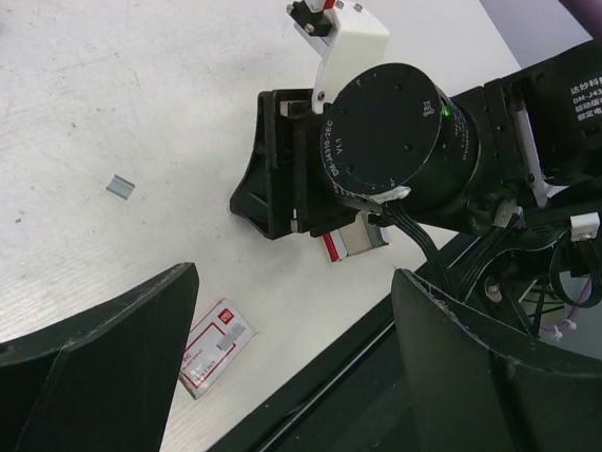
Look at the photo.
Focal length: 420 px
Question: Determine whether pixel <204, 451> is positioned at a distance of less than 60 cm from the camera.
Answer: Yes.

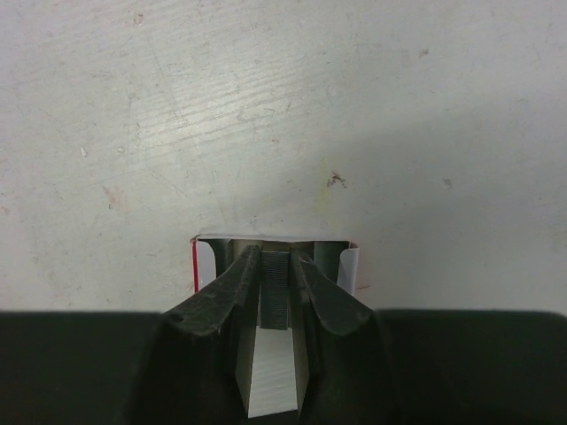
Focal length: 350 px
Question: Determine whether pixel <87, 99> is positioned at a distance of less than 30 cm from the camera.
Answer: Yes.

